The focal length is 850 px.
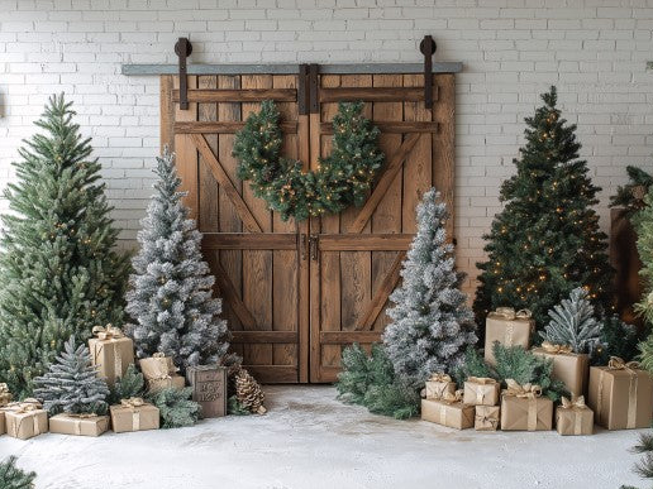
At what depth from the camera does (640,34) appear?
6754 millimetres

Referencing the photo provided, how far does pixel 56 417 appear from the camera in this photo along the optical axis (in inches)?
214

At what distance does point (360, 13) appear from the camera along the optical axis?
666 cm

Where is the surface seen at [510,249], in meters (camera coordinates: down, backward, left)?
(0.04, -6.18, -1.34)

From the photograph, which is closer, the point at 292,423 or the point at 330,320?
the point at 292,423

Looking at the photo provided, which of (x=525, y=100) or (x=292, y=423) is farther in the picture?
(x=525, y=100)

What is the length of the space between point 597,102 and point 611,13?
27.8 inches

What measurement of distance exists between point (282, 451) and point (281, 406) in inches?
43.6

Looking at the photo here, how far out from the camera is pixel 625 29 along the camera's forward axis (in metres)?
6.75

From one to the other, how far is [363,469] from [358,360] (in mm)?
1553

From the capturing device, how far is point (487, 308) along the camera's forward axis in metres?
6.37

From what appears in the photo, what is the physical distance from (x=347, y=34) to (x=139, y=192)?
2077 mm

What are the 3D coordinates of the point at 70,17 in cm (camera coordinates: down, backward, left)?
(-180, -663, 202)

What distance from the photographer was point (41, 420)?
538 centimetres

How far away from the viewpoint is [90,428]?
5365 millimetres

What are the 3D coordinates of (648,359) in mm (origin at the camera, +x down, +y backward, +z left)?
(386, -2866, -1079)

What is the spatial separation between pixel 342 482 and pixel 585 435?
183 centimetres

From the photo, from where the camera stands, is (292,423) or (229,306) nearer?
(292,423)

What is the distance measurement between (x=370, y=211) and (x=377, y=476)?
8.41ft

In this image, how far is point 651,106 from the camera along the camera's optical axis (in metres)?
6.83

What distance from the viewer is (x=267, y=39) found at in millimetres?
6677
